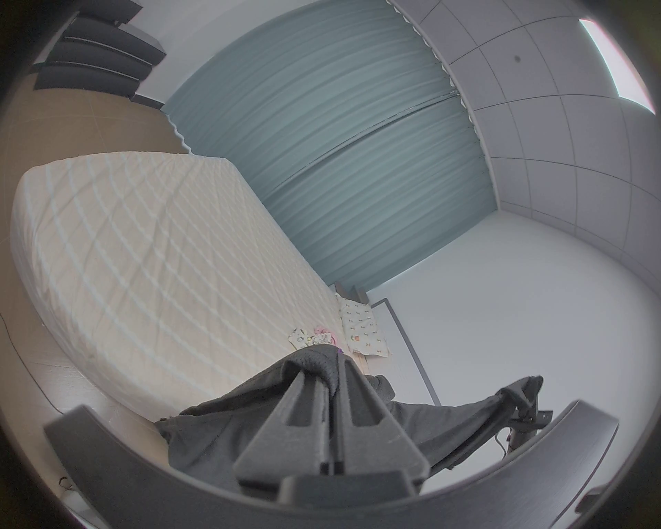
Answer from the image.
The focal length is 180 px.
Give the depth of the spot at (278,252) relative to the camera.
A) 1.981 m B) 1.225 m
B
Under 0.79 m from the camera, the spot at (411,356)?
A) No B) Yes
A
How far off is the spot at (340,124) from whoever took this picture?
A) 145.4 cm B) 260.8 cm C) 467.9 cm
A
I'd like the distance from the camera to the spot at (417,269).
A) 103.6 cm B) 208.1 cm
B
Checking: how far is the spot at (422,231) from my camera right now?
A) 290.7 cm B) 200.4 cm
B
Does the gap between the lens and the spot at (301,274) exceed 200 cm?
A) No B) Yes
A
